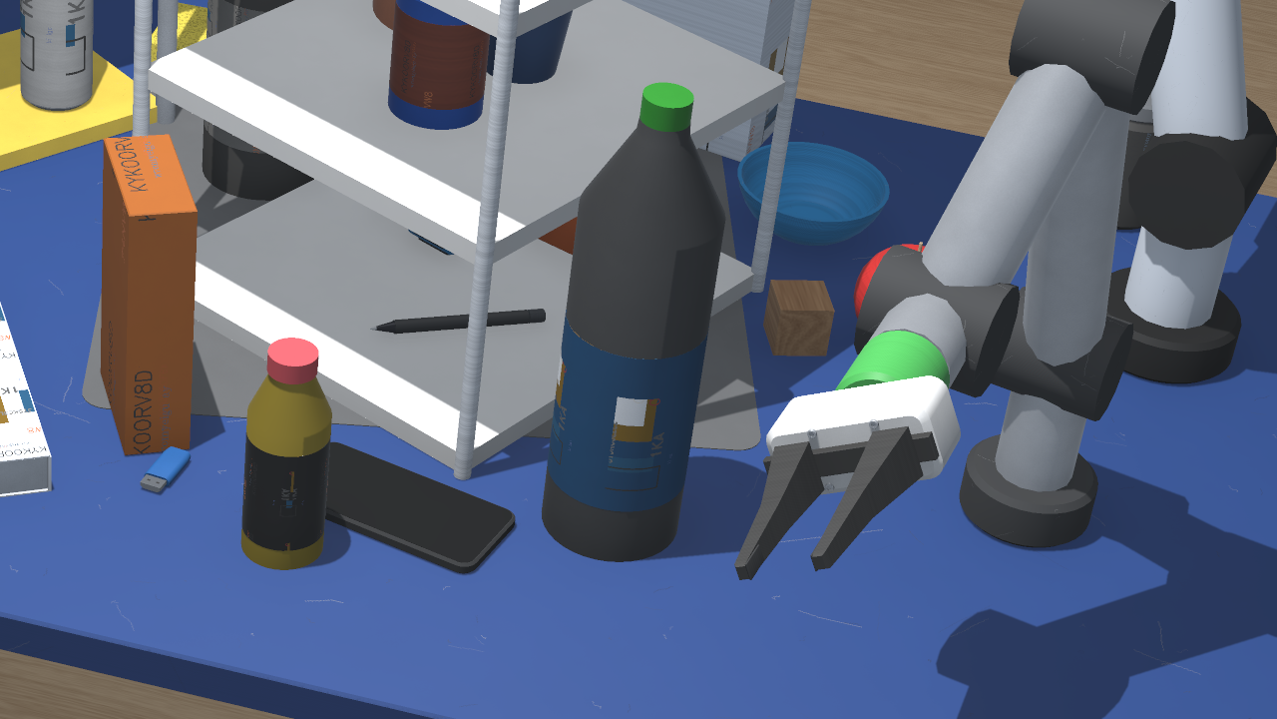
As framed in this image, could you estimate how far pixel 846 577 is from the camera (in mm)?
1818

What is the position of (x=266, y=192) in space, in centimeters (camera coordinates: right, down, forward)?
(-27.2, -12.2, 210.2)

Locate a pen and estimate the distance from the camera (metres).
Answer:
(461,322), 1.964 metres

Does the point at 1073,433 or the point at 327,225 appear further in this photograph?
the point at 327,225

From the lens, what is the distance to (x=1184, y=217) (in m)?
1.978

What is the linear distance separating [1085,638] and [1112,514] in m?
0.137

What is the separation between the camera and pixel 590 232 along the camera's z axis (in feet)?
5.544

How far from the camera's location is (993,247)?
1579 mm

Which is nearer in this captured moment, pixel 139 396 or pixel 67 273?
pixel 139 396

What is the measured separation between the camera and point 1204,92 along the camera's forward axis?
1.944 meters

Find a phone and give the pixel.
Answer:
(412, 510)

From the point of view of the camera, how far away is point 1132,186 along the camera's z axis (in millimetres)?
1983

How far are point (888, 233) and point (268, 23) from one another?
506 mm

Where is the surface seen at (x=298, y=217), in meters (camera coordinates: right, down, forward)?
(-0.244, -0.102, 2.065)

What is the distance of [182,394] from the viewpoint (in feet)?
5.973

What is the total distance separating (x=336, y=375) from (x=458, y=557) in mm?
194

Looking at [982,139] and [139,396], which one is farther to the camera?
[982,139]

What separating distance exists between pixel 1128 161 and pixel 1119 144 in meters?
0.548

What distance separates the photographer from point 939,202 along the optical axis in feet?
7.280
